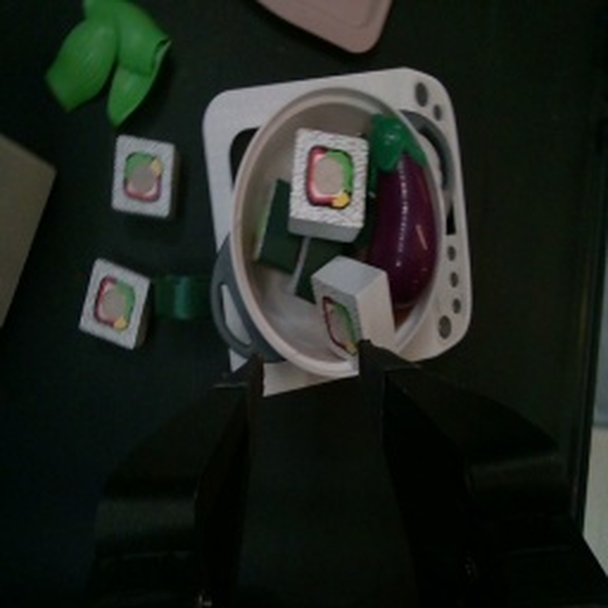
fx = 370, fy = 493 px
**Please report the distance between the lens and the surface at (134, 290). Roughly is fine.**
23 cm

